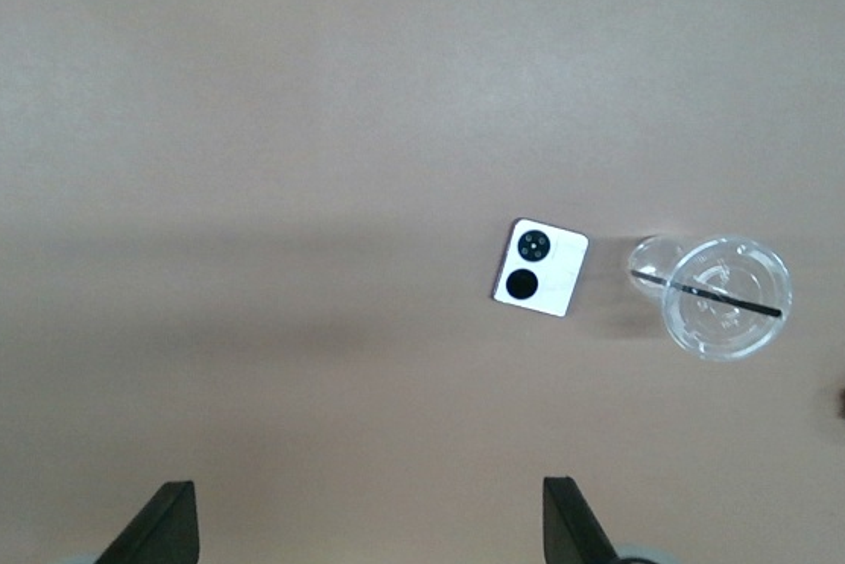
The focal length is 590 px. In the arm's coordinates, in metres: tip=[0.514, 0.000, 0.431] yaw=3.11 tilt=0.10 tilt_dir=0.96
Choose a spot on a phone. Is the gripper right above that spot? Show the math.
Phone: at (546, 256)
Where the gripper would land: (417, 247)
Error right in the image ≈ 0.127 m
Error up in the image ≈ -0.008 m
Image right, in the arm's axes = (cos(yaw), sin(yaw)) = (cos(3.11), sin(3.11)) = (-1.000, 0.032)
Image up, in the arm's axes = (-sin(yaw), cos(yaw)) = (-0.032, -1.000)
Move = error right · image right + error up · image up = 0.127 · (-1.000, 0.032) + (-0.008) · (-0.032, -1.000) = (-0.127, 0.012) m
Target = tip + move = (0.514, 0.000) + (-0.127, 0.012) = (0.387, 0.012) m
Length of the move = √((-0.127)² + 0.012²) = 0.128 m
Lined up (within 0.02 m)? 0.128 ≥ 0.02, so no
